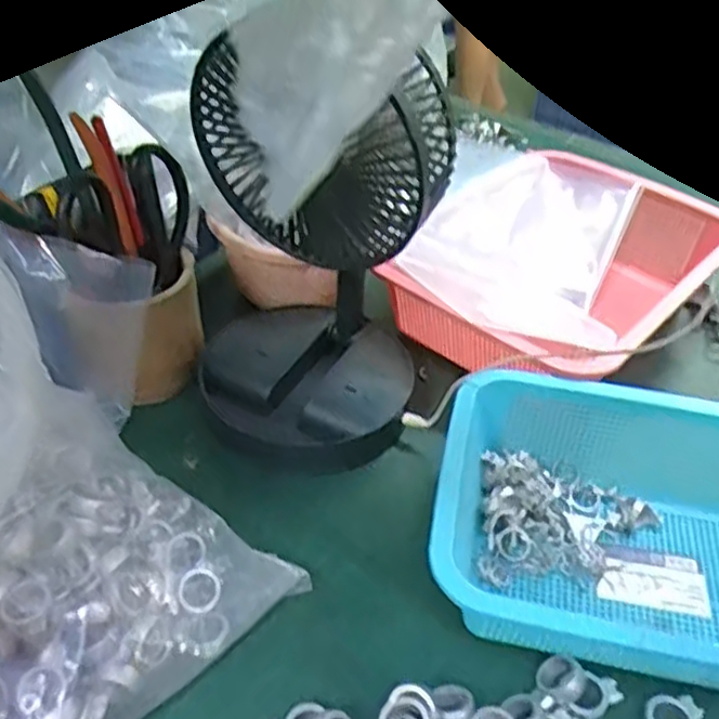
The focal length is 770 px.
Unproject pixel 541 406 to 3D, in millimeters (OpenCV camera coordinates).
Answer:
(125, 32, 527)

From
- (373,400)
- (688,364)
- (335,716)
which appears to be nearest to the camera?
(335,716)

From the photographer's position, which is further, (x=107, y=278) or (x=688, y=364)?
(x=688, y=364)

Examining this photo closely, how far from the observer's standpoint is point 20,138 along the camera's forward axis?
0.52 metres

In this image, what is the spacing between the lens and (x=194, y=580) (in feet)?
1.49

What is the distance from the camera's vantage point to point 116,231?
51.2 centimetres

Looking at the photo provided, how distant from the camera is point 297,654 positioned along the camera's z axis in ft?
1.47

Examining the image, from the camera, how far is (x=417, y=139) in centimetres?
40.4

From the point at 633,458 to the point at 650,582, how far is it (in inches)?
3.57

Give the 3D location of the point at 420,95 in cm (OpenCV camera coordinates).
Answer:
(3.2, -14.0, 40.8)

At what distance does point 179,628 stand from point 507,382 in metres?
0.26

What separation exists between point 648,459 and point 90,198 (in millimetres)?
414

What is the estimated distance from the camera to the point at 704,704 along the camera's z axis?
426 mm

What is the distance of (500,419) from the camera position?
0.52 metres

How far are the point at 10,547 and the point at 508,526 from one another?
295mm

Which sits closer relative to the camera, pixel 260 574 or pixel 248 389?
pixel 260 574

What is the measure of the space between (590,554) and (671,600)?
0.177 feet

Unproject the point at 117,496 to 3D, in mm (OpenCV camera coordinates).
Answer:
(-146, 83, 465)

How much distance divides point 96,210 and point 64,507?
185 mm

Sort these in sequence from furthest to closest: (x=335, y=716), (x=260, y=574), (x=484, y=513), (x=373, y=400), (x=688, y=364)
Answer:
(x=688, y=364) > (x=373, y=400) > (x=484, y=513) > (x=260, y=574) > (x=335, y=716)

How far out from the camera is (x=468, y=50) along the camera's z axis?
6.967 ft

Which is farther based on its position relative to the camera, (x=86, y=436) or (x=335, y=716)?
(x=86, y=436)

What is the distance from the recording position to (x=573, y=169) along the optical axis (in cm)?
73.1
